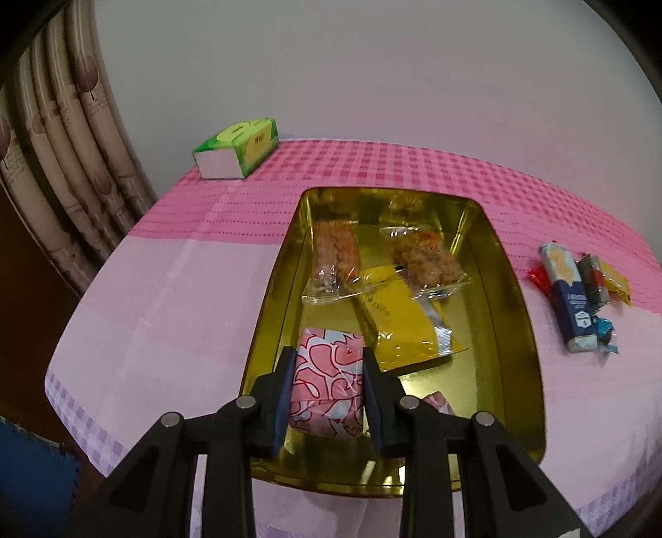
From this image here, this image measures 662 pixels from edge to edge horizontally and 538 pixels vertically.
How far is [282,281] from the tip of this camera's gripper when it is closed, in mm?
68

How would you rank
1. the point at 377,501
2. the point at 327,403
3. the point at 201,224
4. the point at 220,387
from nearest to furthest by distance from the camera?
the point at 327,403 < the point at 377,501 < the point at 220,387 < the point at 201,224

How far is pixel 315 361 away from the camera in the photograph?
0.349ft

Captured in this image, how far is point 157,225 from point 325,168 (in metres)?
0.27

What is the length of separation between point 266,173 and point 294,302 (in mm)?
264

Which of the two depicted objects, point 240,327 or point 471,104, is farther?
point 471,104

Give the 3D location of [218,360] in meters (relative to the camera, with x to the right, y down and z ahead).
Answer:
(-0.086, 0.060, 0.185)

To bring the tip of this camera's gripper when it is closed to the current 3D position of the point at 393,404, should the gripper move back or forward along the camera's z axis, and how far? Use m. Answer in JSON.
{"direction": "back", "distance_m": 0.054}

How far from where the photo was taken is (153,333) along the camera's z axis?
203 millimetres

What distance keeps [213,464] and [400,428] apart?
0.06m

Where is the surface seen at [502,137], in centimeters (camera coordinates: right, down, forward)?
(32.7, -27.4, 32.4)

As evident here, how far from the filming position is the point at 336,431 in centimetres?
9.2

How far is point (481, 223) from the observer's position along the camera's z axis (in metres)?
0.20

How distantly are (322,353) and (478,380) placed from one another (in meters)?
0.13

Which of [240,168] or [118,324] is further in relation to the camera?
[240,168]

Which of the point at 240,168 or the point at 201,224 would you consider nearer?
the point at 201,224

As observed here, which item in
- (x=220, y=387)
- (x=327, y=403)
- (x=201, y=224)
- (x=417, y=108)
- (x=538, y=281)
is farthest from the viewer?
(x=417, y=108)

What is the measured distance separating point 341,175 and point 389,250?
0.542 ft

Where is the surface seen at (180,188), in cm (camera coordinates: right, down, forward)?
(-25.8, -17.2, 37.6)

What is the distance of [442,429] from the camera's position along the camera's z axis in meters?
0.06

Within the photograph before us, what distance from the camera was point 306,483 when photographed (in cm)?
9.5

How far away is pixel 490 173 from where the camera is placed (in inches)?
13.48

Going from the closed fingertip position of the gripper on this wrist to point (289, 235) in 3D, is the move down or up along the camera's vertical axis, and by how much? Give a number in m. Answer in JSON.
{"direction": "up", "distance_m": 0.073}

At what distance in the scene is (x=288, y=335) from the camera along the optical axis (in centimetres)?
18.3

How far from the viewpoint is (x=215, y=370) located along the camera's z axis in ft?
0.59

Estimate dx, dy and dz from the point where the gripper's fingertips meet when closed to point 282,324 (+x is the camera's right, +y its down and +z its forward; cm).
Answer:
(-3.0, -0.7, 4.8)

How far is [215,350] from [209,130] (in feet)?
1.73
